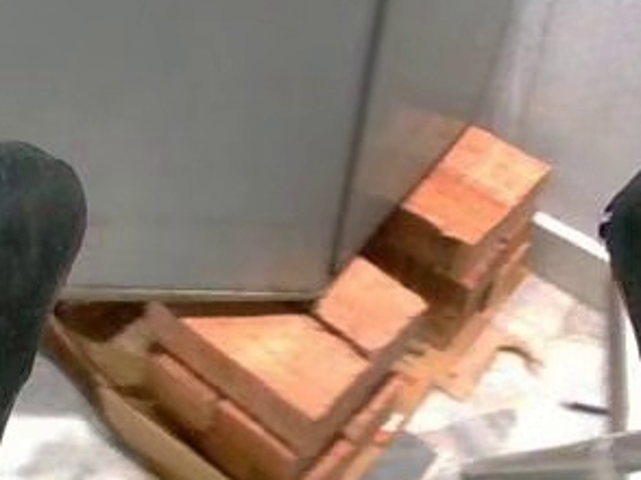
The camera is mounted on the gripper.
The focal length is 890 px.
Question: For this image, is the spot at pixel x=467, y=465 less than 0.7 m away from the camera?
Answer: no

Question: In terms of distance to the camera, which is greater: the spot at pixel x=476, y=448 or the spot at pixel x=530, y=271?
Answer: the spot at pixel x=530, y=271

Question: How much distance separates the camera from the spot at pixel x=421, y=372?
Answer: 1.035 m

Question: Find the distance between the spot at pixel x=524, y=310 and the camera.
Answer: 1.152 m

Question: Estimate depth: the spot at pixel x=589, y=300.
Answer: 1.160 m

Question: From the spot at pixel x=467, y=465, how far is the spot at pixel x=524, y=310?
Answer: 0.266 m

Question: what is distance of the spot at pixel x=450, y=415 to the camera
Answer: 1.016 m

